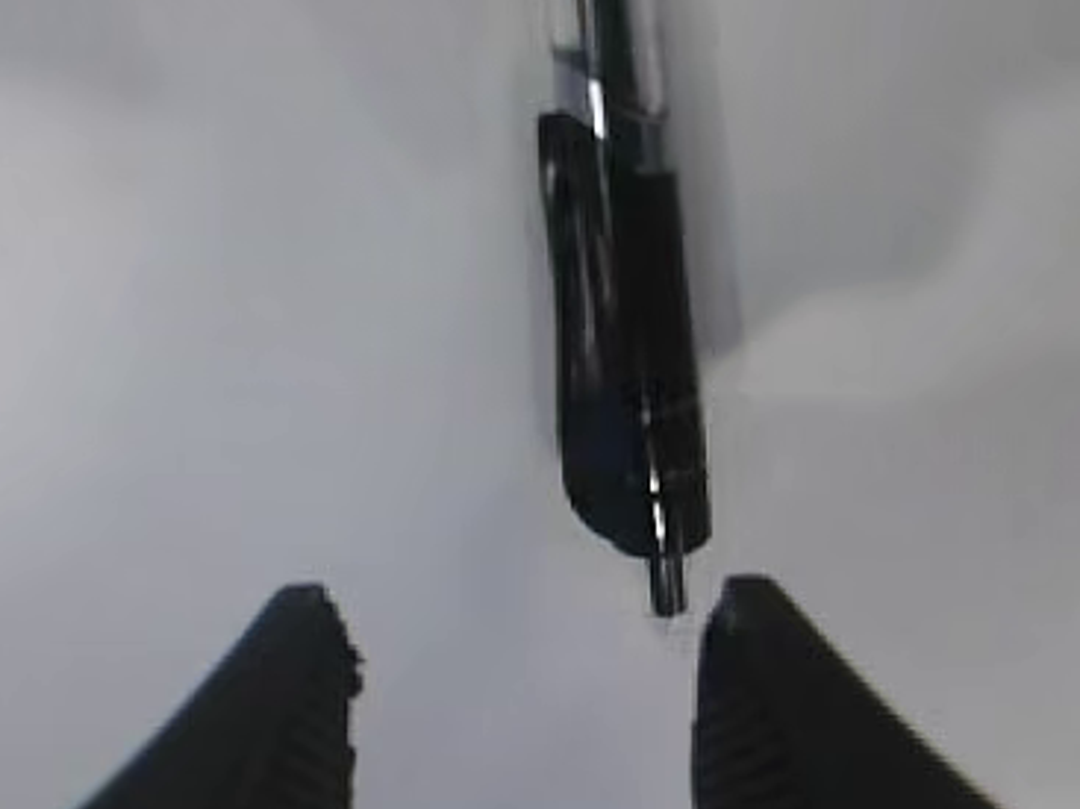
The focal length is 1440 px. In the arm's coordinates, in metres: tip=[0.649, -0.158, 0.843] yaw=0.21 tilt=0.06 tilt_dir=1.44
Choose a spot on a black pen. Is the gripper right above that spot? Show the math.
Black pen: pixel (631, 433)
Spot straight below the gripper: (500, 410)
Error right in the picture ≈ 0.014 m
Error up in the picture ≈ 0.001 m
Picture right, in the arm's axes = (cos(yaw), sin(yaw)) = (cos(0.21), sin(0.21)) = (0.978, 0.208)
Picture up, in the arm's axes = (-sin(yaw), cos(yaw)) = (-0.208, 0.978)
Move = error right × picture right + error up × picture up = 0.014 × (0.978, 0.208) + 0.001 × (-0.208, 0.978) = (0.013, 0.004) m
Target = tip + move = (0.649, -0.158) + (0.013, 0.004) = (0.662, -0.154) m
Length of the move = √(0.013² + 0.004²) = 0.014 m
Lined up (within 0.02 m)? 0.014 < 0.02, so yes
